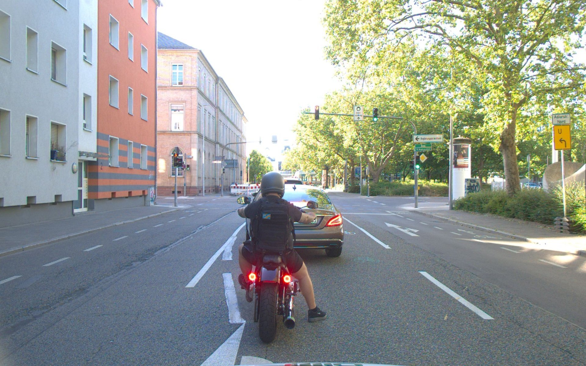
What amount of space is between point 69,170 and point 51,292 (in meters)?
13.0

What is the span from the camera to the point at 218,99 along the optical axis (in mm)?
60703

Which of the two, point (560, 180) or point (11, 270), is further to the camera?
point (560, 180)

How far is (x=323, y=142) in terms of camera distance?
7425cm

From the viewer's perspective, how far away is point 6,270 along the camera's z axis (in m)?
8.88

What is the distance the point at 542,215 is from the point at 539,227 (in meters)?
0.98

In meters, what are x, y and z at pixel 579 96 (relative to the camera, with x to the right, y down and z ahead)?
(11.97, -3.40, 20.95)

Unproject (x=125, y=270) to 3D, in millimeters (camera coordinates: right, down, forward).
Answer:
(-3023, 1524, 8655)

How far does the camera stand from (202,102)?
51.5m

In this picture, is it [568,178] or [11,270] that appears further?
[568,178]

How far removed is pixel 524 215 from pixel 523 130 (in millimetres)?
5346

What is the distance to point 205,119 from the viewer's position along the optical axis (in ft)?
176

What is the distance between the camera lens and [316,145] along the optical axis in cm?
7586

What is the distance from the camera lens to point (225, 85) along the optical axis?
2530 inches

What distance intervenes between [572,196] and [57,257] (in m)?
14.9

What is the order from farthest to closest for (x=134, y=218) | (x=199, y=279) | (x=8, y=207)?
(x=134, y=218) > (x=8, y=207) > (x=199, y=279)

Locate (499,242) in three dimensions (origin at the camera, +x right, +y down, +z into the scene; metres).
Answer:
(5.42, 1.61, 13.26)

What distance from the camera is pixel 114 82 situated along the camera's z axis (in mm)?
24411

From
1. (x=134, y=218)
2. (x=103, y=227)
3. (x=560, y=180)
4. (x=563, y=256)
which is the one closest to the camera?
(x=563, y=256)

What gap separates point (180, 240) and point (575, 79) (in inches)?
617

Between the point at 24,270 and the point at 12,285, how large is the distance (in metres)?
1.59

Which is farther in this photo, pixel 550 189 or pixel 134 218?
pixel 134 218

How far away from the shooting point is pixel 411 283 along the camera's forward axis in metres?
7.63
